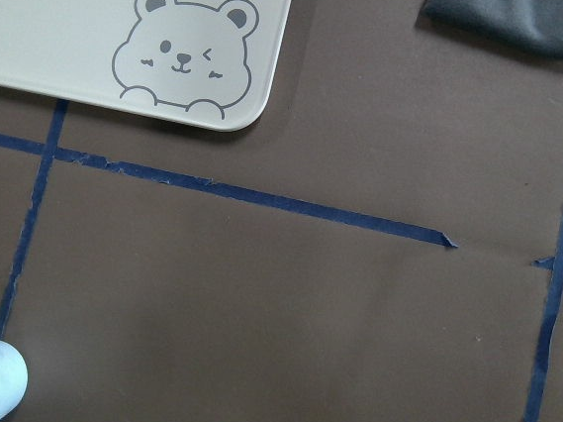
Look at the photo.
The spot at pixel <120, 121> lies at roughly 14.2 in from the camera.
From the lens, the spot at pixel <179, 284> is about 13.5 in away.
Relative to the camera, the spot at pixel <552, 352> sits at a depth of 12.7 in.
